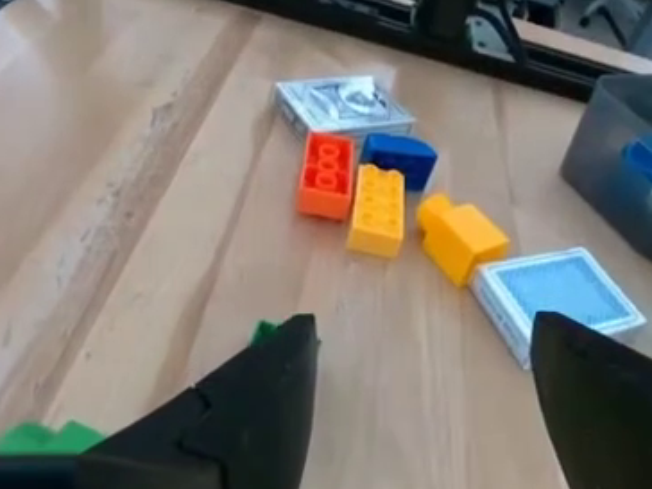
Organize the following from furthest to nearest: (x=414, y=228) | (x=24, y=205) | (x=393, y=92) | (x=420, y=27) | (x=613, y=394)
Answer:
(x=420, y=27), (x=393, y=92), (x=414, y=228), (x=24, y=205), (x=613, y=394)

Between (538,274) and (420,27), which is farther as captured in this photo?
(420,27)

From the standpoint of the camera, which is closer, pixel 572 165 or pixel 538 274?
pixel 538 274

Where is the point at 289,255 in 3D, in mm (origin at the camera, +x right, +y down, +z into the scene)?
(-21, 6, 345)

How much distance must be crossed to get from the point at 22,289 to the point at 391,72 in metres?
0.373

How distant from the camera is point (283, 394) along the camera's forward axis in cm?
8.1

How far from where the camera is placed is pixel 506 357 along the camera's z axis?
32.3cm

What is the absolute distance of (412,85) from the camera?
529 millimetres

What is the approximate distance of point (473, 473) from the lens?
269mm

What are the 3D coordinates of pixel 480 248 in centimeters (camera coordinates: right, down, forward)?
(9.2, 0.2, 33.9)

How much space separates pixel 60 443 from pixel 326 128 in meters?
0.270

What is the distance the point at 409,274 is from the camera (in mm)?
354

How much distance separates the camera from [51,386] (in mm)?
260

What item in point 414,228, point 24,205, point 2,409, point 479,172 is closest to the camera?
point 2,409

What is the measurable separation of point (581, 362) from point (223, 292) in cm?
25.1

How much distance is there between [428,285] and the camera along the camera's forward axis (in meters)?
0.350

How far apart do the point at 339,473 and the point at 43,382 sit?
0.135 m

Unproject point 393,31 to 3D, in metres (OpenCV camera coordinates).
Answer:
(0.067, -0.210, 0.563)

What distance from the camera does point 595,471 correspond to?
0.262ft

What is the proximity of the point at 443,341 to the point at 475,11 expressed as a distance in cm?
38.4

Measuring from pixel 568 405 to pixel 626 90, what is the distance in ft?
1.463

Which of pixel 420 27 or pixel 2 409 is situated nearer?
pixel 2 409

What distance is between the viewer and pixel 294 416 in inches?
3.43
